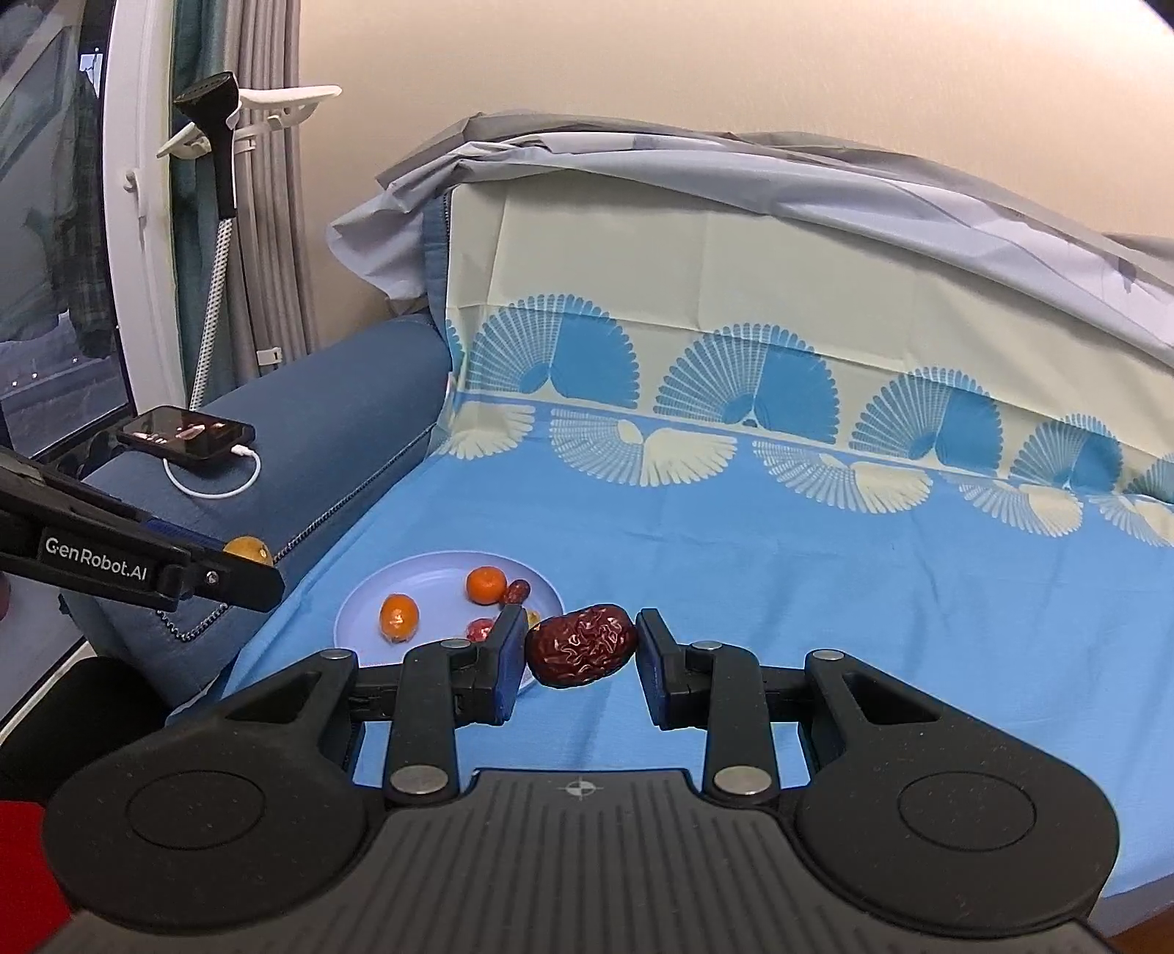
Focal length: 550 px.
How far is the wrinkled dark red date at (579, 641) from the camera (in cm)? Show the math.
Physical size ≈ 1.8 cm
Edge pixels: (571, 613), (591, 682)
Size in the image = √((591 − 571)² + (682 − 613)²) = 72 px
Depth = focal length × physical size ÷ size in the image = 550 × 1.8 ÷ 72 = 13.8 cm
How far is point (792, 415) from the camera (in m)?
0.768
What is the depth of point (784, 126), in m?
0.726
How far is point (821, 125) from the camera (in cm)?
70.6
